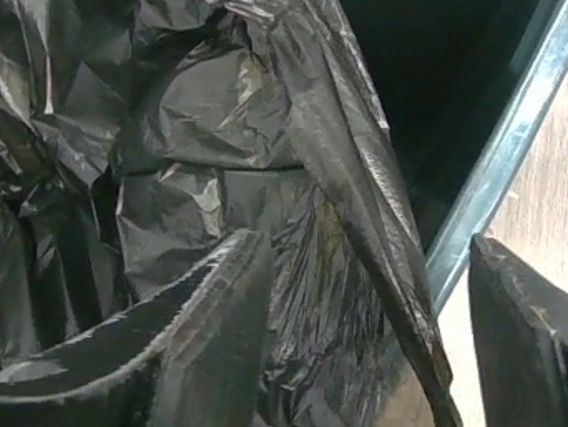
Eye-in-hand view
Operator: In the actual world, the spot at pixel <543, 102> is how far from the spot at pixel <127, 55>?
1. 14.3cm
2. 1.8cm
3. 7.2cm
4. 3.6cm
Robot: 1.
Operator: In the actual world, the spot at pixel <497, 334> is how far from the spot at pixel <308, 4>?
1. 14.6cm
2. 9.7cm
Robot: 2.
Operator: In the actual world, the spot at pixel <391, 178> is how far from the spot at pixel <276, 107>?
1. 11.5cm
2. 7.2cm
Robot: 2.
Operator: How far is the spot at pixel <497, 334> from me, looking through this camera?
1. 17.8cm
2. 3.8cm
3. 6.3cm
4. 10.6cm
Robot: 4.
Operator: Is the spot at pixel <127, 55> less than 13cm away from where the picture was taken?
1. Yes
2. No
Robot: 2.
